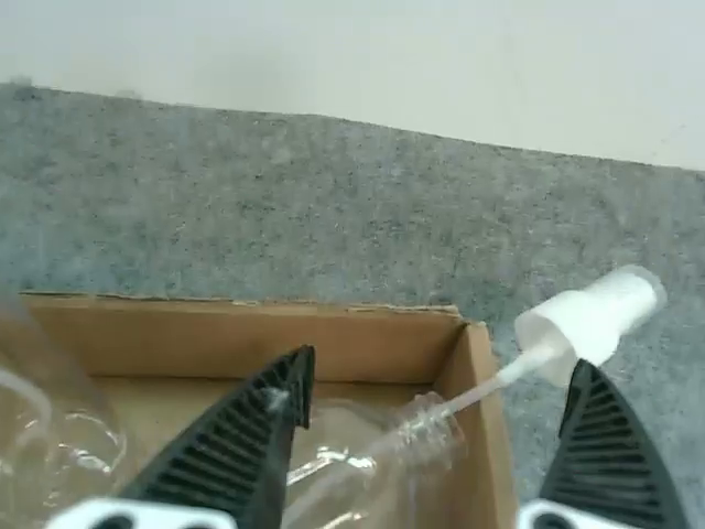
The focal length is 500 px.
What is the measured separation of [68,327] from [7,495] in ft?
0.17

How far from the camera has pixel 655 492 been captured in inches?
3.01

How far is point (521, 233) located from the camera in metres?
0.22

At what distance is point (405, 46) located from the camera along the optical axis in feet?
0.78

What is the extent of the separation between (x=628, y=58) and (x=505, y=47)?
0.06 metres

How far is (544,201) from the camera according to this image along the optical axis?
238 mm

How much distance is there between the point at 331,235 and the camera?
22.0cm

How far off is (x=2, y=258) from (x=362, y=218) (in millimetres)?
151

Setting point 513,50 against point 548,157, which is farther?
point 548,157

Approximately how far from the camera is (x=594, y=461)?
86 millimetres

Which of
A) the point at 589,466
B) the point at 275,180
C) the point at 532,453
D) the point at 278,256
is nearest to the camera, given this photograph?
the point at 589,466

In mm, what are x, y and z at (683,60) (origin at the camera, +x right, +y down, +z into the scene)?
(142, -91, 221)

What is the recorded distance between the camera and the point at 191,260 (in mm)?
209

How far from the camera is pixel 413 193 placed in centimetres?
23.8

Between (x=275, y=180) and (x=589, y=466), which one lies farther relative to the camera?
(x=275, y=180)

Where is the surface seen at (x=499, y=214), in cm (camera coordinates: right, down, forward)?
(6.2, -2.3, 23.1)

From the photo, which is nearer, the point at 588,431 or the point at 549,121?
the point at 588,431

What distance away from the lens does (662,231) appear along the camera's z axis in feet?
0.75

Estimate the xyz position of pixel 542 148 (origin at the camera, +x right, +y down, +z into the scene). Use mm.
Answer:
(94, -62, 263)

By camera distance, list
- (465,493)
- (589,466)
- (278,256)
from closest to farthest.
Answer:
(589,466) < (465,493) < (278,256)

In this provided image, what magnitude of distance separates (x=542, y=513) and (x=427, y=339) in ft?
0.26

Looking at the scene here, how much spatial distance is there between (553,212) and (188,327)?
170 millimetres

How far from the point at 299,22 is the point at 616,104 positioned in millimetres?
157
